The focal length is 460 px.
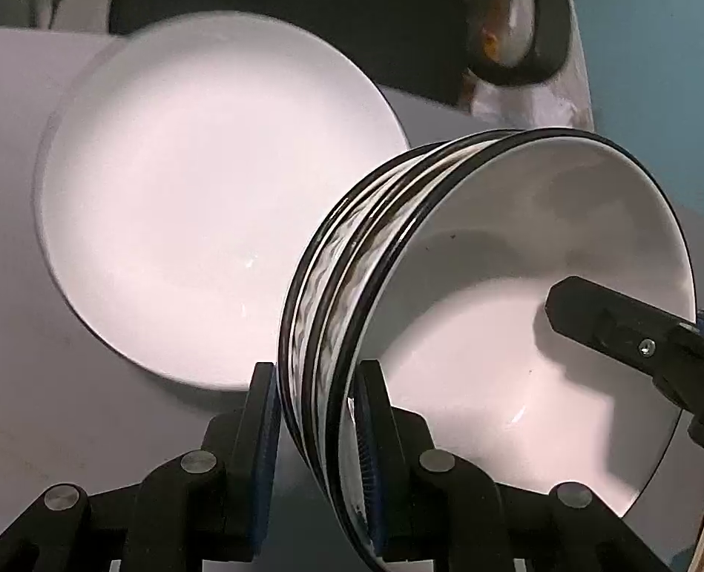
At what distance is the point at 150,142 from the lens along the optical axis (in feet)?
0.660

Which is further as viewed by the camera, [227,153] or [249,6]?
[249,6]

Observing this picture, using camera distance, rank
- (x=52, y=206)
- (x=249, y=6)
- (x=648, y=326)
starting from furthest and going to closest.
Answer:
(x=249, y=6) → (x=52, y=206) → (x=648, y=326)

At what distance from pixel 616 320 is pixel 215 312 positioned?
0.570 ft

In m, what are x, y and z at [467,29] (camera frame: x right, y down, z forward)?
(0.168, -0.352, 0.550)

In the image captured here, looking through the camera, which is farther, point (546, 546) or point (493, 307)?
point (493, 307)

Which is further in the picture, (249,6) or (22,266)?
(249,6)

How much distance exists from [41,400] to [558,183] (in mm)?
251

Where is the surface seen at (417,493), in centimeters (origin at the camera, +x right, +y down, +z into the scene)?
(1.2, 3.8, 7.6)

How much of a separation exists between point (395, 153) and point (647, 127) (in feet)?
1.973

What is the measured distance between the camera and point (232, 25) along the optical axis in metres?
0.188

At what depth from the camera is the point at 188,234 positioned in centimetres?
21.4

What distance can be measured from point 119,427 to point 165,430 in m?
0.025

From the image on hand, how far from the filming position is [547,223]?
126mm

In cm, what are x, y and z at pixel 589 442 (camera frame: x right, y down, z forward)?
(7.6, 5.1, 12.6)

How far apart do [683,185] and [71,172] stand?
2.294 feet

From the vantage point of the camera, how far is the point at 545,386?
0.140 metres

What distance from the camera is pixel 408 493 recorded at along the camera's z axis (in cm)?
7.5

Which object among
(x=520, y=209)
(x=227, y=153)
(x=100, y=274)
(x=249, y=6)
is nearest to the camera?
(x=520, y=209)

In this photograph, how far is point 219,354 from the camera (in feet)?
0.656

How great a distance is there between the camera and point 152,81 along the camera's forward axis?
7.46 inches

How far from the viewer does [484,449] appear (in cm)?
14.4

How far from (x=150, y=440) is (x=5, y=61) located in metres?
0.240
